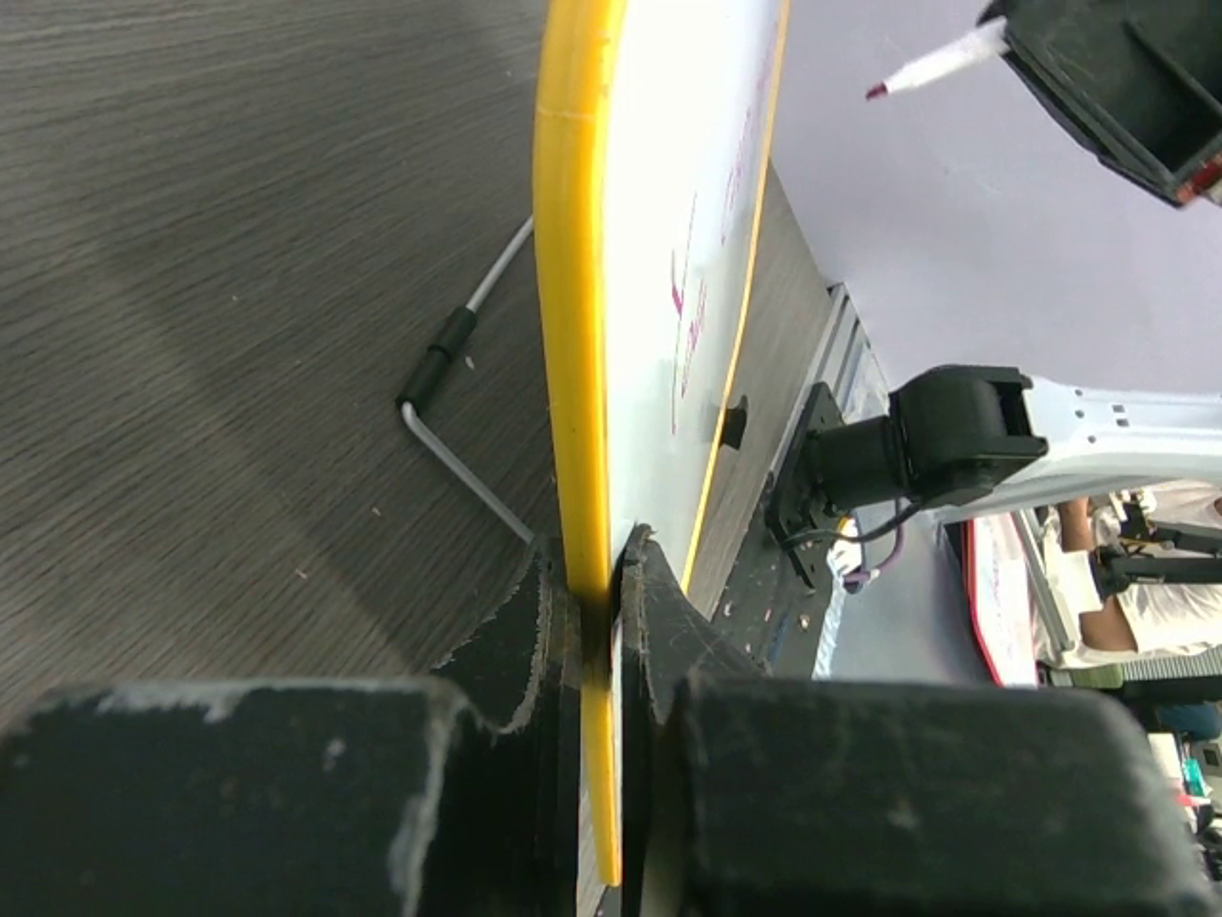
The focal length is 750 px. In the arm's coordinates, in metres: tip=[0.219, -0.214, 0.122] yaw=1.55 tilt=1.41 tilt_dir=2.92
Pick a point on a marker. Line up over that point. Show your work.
Marker: pixel (978, 46)
Where the gripper would land: (295, 633)
Error right in the image ≈ 0.087 m
Error up in the image ≈ 0.173 m
Image right, in the arm's axes = (cos(yaw), sin(yaw)) = (cos(1.55), sin(1.55)) = (0.021, 1.000)
Image up, in the arm's axes = (-sin(yaw), cos(yaw)) = (-1.000, 0.021)
Move = error right * image right + error up * image up = 0.087 * (0.021, 1.000) + 0.173 * (-1.000, 0.021) = (-0.171, 0.091) m
New position = tip + move = (0.219, -0.214) + (-0.171, 0.091) = (0.048, -0.123) m
Distance to move = sqrt((-0.171)^2 + 0.091^2) = 0.194 m
Lined up already (within 0.02 m)? 0.194 >= 0.02, so no
